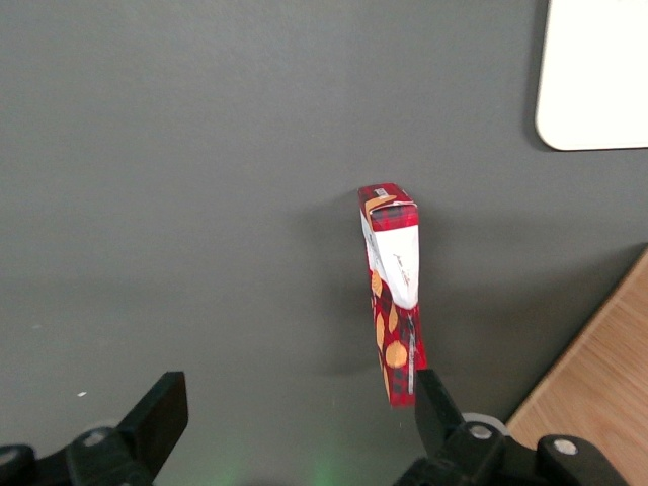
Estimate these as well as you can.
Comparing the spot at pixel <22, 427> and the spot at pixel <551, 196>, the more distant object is the spot at pixel <22, 427>.
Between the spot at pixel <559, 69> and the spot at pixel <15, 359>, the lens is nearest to the spot at pixel <559, 69>.
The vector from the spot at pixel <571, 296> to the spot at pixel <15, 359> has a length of 27 in.
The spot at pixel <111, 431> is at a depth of 4 in.
